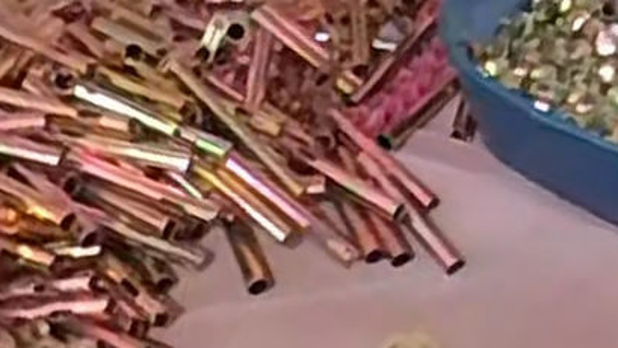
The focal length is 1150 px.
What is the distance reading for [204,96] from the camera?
0.611 meters

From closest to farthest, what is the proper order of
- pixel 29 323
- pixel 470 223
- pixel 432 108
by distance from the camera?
pixel 29 323 < pixel 470 223 < pixel 432 108

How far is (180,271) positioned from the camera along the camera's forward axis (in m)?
0.581

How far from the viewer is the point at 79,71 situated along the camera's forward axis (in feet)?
1.977

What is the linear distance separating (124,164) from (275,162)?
7.8 centimetres

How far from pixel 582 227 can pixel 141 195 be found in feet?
0.758

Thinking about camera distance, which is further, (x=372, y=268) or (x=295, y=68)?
(x=295, y=68)

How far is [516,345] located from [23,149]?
0.260 m

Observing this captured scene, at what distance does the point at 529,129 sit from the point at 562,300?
0.288 ft

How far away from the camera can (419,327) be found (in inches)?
22.05

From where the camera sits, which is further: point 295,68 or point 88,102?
point 295,68

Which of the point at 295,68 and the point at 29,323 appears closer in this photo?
the point at 29,323

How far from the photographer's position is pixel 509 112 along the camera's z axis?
0.580m

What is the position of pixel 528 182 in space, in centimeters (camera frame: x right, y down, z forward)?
(11.9, 0.4, 62.2)

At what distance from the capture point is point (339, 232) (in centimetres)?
59.2

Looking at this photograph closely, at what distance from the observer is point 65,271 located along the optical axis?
21.84 inches

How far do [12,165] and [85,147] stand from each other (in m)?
0.036

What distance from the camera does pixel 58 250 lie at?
556mm

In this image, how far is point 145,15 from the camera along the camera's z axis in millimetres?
685

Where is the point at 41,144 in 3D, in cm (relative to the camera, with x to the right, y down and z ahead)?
(-13.2, -1.5, 57.2)

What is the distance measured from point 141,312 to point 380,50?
0.252 metres

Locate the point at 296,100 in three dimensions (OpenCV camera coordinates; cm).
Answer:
(-0.7, -4.2, 65.6)

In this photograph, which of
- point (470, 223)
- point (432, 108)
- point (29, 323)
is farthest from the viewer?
point (432, 108)
